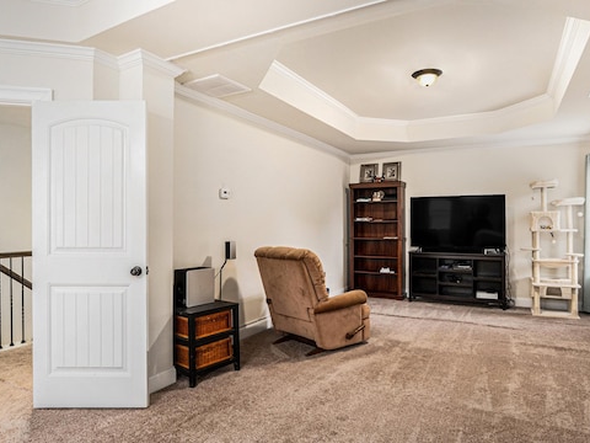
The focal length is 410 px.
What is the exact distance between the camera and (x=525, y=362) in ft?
12.0

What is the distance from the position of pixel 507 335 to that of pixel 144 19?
4.58m

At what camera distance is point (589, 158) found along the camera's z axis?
5463 mm

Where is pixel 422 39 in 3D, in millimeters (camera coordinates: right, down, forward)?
(1063, -1512, 3429)

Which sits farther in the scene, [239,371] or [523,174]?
[523,174]

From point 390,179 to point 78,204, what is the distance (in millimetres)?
4960

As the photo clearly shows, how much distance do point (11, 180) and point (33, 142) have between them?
2.90 meters

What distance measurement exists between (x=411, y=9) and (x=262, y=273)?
2657 mm

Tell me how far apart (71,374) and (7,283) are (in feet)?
10.3

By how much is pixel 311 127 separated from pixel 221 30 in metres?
2.61

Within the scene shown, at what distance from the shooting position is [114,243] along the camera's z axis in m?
2.86

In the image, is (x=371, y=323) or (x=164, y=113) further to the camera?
(x=371, y=323)

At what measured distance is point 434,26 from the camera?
3200 millimetres

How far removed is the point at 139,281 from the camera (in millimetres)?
2848

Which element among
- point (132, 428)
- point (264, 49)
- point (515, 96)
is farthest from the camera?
point (515, 96)

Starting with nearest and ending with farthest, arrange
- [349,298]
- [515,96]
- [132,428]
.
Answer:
[132,428] → [349,298] → [515,96]

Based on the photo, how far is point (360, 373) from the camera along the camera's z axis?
342cm

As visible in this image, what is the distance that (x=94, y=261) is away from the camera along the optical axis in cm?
285

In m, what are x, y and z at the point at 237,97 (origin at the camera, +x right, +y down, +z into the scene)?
(-0.56, -1.22, 4.10)

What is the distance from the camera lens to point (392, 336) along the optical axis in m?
4.51

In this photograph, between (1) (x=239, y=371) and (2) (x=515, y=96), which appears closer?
(1) (x=239, y=371)

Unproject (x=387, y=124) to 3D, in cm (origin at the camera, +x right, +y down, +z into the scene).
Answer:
(138, -143, 611)

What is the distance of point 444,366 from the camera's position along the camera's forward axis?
3588 mm
